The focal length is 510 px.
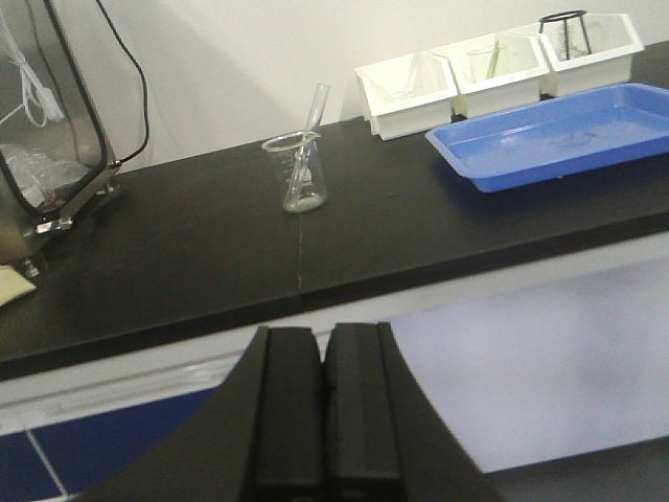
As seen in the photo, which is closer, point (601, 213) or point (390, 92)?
point (601, 213)

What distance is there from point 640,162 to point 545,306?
43.6cm

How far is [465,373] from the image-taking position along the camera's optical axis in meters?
1.031

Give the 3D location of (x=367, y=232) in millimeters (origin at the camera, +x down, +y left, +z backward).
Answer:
(3, -45, -609)

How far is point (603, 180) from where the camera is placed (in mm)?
589

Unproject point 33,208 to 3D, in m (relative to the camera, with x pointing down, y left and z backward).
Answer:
(-0.030, 0.417, -0.726)

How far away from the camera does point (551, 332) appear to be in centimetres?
100.1

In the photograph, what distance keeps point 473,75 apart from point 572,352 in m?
0.574

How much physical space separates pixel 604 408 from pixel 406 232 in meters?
0.783

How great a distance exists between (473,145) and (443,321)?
352 mm

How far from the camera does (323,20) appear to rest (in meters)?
1.119

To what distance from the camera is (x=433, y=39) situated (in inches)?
44.93

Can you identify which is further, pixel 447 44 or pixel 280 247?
pixel 447 44

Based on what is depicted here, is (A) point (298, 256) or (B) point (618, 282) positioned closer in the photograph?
(A) point (298, 256)

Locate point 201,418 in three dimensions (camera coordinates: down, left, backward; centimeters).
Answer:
(3.1, 2.1, -8.4)

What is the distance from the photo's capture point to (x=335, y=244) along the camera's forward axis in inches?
23.72

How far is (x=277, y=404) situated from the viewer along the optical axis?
93mm

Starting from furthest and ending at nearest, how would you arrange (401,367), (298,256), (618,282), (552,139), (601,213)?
(618,282) > (552,139) > (298,256) > (601,213) > (401,367)

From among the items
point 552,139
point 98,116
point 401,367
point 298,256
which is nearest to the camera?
point 401,367

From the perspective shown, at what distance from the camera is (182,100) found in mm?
1171

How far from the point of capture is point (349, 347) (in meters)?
0.107

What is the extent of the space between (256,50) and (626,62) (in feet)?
2.367

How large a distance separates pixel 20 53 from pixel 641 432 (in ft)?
4.675
